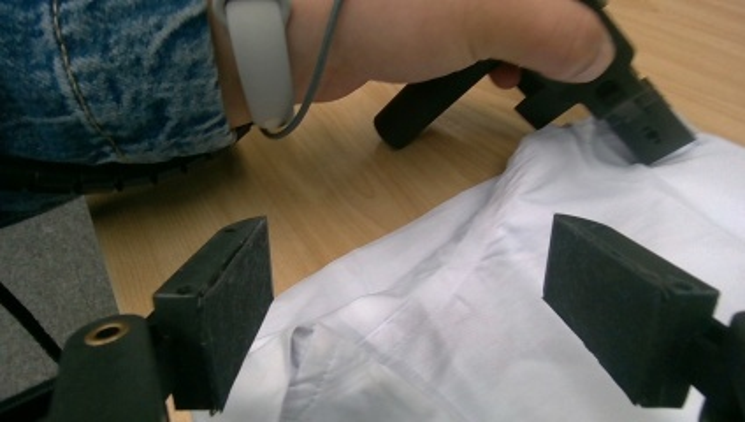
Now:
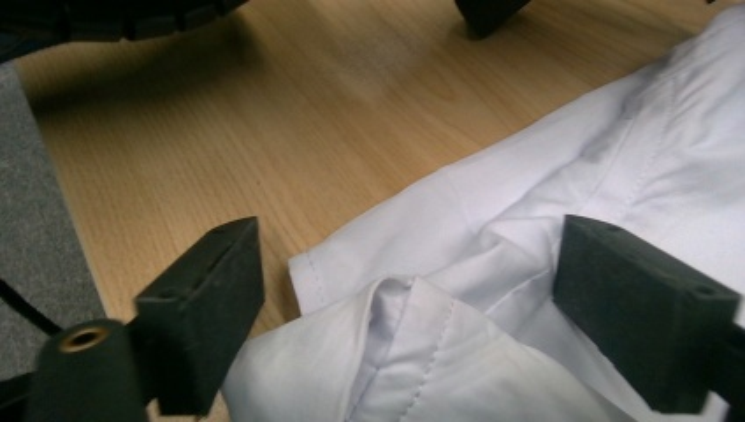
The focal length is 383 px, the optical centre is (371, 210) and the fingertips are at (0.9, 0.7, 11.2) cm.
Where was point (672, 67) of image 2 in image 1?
[506, 170]
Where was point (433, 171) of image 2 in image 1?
[348, 252]
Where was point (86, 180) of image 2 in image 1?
[123, 262]
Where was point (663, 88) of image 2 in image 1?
[500, 185]
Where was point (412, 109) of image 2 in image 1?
[342, 206]
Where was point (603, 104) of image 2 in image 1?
[475, 197]
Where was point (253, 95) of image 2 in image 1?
[236, 199]
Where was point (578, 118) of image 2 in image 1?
[457, 208]
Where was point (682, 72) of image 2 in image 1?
[509, 173]
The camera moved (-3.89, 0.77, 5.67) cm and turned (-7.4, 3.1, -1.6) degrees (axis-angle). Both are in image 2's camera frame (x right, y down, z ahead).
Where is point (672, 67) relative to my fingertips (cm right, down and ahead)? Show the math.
Match in image 1: (506, 170)
Lens distortion: small
With the camera's turn undone = (506, 170) rotated by (7.4, -3.1, 1.6) degrees = (487, 124)
Shift in x = 487 - 672 = -185 px
Pixels from centre = 487 - 371 = 116 px
Depth = (focal length * move right - pixels from centre * move ahead) / shift = (383 * (-3.89) - 116 * 5.67) / (-185) = (-1489.87 - 657.72) / (-185) = -2147.59 / (-185) = 11.6 cm
Right of the camera = (x - centre x) * depth / focal length = (672 - 371) * 11.6 / 383 = 9.1 cm
Down from the camera = (y - centre y) * depth / focal length = (67 - 210) * 11.6 / 383 = -4.3 cm
From the fingertips = (right, down, depth) - fingertips = (9.1, -4.3, 11.6) - (0.9, 0.7, 11.2) = (8.2, -5.0, 0.4) cm
Between the fingers? no
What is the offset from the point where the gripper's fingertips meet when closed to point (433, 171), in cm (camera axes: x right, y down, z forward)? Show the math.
Match in image 1: (348, 252)
Lens distortion: small
With the camera's turn undone = (348, 252) rotated by (7.4, -3.1, 1.6) degrees = (327, 201)
Shift in x = 327 - 433 = -106 px
Pixels from centre = 327 - 371 = -44 px
Depth = (focal length * move right - pixels from centre * move ahead) / shift = (383 * (-3.89) - (-44) * 5.67) / (-106) = (-1489.87 - (-249.48)) / (-106) = -1240.39 / (-106) = 11.7 cm
Right of the camera = (x - centre x) * depth / focal length = (433 - 371) * 11.7 / 383 = 1.9 cm
Down from the camera = (y - centre y) * depth / focal length = (171 - 210) * 11.7 / 383 = -1.2 cm
From the fingertips = (right, down, depth) - fingertips = (1.9, -1.2, 11.7) - (0.9, 0.7, 11.2) = (1.0, -1.9, 0.5) cm
Between the fingers? maybe
